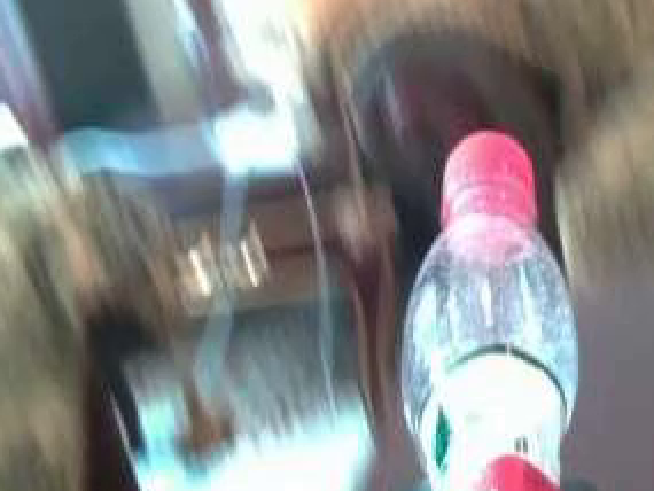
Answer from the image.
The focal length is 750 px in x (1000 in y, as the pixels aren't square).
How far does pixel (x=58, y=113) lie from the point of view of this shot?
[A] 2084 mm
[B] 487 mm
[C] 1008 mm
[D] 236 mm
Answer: [A] 2084 mm
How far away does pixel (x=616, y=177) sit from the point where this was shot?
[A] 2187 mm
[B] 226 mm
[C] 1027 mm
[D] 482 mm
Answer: [C] 1027 mm
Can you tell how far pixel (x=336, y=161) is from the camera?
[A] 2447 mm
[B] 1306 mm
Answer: [B] 1306 mm
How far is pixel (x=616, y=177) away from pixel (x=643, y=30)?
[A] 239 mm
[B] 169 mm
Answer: [A] 239 mm
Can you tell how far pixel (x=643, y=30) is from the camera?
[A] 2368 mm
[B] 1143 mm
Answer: [B] 1143 mm
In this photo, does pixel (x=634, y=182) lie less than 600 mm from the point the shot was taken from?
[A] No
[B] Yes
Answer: [A] No
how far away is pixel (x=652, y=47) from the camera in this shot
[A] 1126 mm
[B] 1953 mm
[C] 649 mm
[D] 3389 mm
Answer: [A] 1126 mm
